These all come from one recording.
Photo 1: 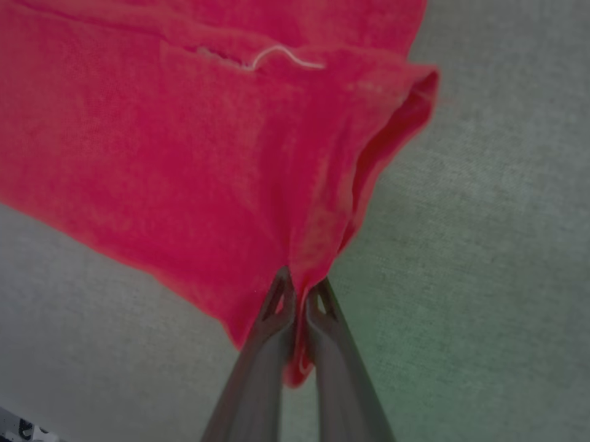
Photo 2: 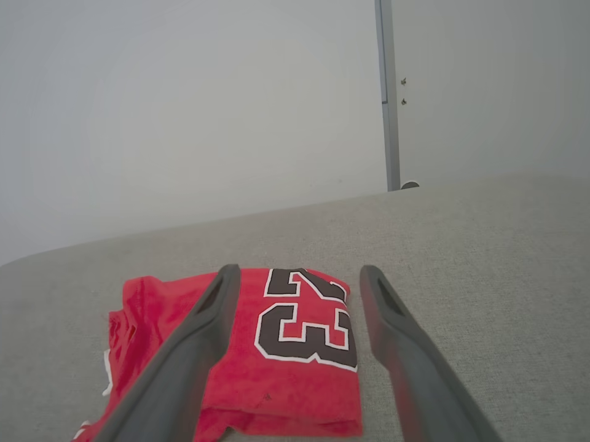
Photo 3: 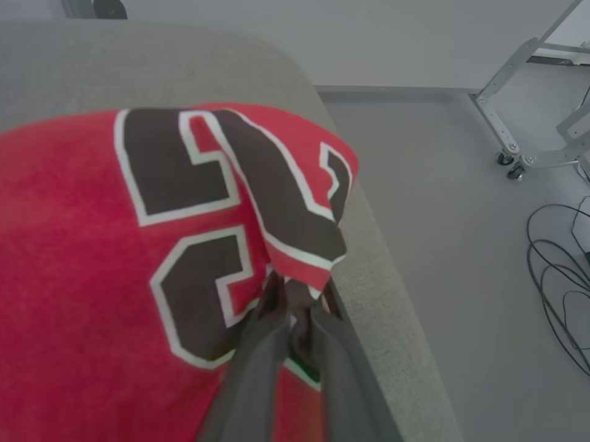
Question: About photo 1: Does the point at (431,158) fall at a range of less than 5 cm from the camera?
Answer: no

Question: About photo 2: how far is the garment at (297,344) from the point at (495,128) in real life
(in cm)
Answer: 68.5 cm

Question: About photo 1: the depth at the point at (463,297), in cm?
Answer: 10.7 cm

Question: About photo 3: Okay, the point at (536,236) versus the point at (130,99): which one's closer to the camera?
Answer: the point at (130,99)

